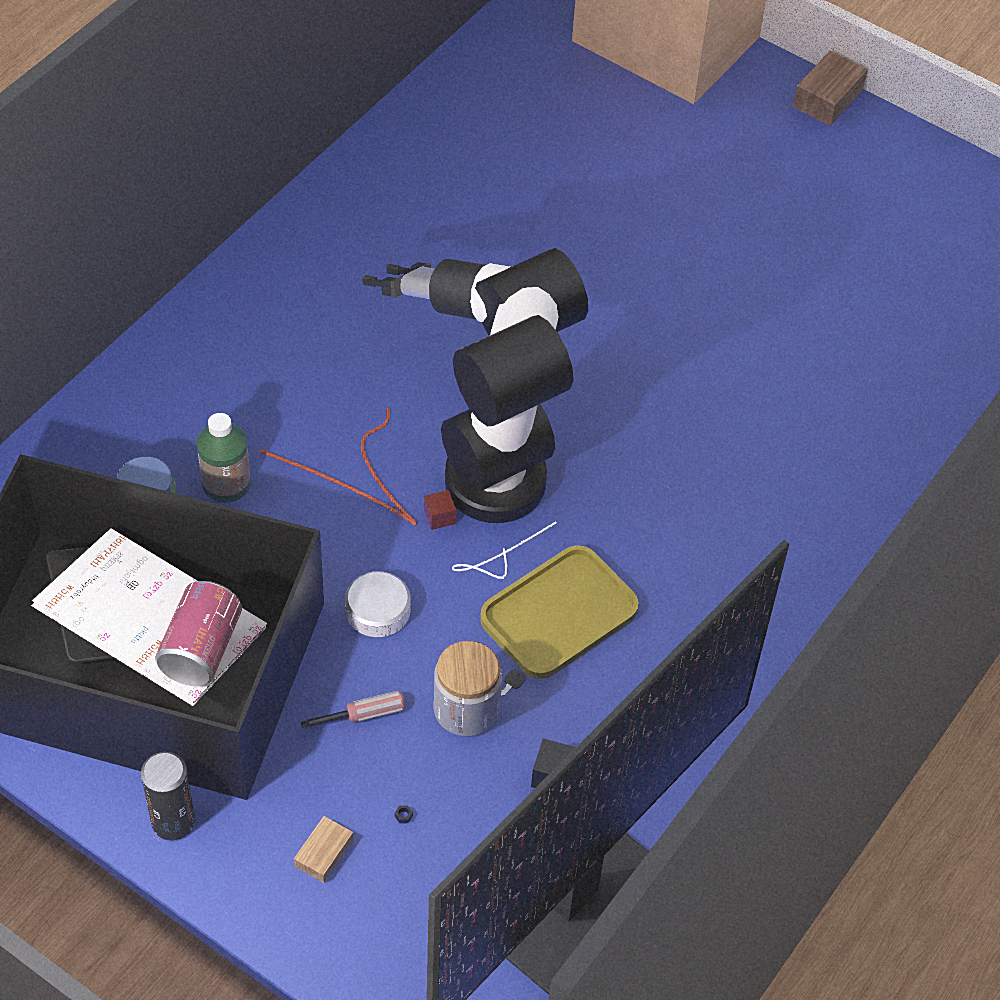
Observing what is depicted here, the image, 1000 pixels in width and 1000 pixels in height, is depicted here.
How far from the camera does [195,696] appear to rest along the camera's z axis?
2.59m

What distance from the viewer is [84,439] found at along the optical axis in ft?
9.70

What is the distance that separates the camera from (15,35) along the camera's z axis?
4468 millimetres

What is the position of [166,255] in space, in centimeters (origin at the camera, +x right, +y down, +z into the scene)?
(-47.5, -34.8, 305.8)

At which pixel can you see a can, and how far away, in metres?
(168, 795), 2.512 metres

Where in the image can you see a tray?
(558, 611)

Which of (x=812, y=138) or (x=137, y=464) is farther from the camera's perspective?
(x=812, y=138)

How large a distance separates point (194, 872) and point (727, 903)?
2.098ft

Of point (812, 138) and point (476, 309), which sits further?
point (812, 138)

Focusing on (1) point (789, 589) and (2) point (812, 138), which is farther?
(2) point (812, 138)

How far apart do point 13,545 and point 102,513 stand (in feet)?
0.40

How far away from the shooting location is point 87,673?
273.7 cm

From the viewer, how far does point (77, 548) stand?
9.107 feet

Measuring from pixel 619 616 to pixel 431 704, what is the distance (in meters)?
0.28

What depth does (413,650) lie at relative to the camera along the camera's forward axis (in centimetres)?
277.8

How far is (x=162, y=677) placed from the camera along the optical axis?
8.520 feet

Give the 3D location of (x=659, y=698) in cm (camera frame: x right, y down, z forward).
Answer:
(16.7, 20.8, 225.5)

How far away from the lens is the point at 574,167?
129.55 inches

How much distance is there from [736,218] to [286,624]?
104.9 centimetres
